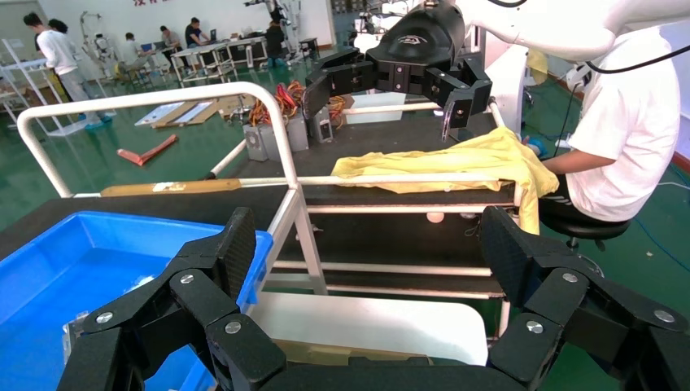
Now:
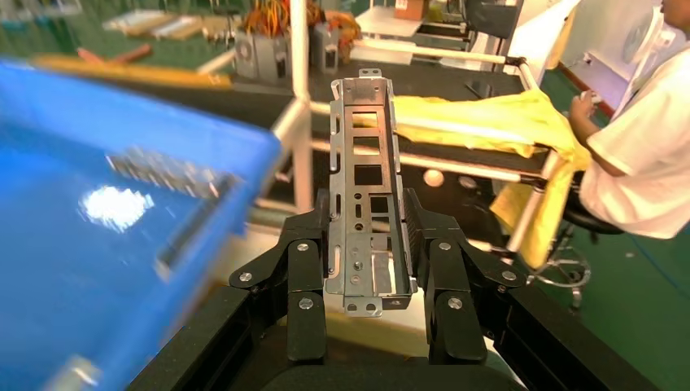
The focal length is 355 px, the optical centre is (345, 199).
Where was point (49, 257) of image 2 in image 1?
hidden
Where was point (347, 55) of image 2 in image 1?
[342, 122]
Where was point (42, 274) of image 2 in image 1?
hidden
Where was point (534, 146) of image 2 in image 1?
[500, 181]
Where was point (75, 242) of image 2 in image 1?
hidden
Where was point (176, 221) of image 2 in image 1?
hidden
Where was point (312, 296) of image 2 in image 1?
on the gripper
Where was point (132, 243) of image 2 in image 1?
hidden
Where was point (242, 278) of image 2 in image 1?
on the gripper
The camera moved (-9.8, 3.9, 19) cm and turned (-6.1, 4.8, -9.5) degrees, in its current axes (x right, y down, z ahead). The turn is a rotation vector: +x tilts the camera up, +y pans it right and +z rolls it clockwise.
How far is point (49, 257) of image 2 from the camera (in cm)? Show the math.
In image 1: hidden, so can't triangulate
Depth ≈ 26.7 cm
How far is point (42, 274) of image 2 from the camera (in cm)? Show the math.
In image 1: hidden, so can't triangulate
Depth ≈ 25.7 cm
